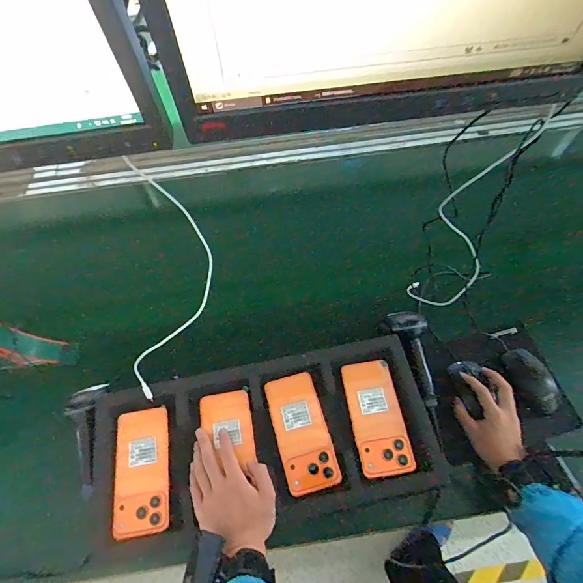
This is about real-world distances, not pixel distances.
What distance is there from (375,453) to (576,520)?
247 millimetres

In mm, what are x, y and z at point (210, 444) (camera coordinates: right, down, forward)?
(-115, 218, 521)

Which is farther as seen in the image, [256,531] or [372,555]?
[372,555]

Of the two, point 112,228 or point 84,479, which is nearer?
point 84,479

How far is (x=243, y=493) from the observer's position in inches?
18.73

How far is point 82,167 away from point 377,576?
141.8 centimetres

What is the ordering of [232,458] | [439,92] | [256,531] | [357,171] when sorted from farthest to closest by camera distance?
[357,171], [232,458], [256,531], [439,92]

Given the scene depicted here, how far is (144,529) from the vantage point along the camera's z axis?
1.591ft

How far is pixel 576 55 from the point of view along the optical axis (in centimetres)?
31.4

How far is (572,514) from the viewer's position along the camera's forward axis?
1.540 ft

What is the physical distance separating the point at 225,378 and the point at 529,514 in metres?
0.46

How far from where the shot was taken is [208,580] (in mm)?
399

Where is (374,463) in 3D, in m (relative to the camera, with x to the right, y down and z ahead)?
(0.118, 0.244, 0.523)

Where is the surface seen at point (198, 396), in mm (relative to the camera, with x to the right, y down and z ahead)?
(-144, 162, 564)

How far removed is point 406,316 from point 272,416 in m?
0.28

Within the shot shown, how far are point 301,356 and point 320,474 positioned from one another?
171 millimetres

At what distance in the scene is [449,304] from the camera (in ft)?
2.16

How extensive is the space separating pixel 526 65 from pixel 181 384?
564mm

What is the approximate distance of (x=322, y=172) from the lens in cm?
84.1

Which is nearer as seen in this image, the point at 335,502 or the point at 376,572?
the point at 335,502

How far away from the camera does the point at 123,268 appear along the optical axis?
2.324ft

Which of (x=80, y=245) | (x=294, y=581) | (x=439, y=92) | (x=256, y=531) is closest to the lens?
(x=439, y=92)

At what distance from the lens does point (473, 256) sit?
59.9 cm
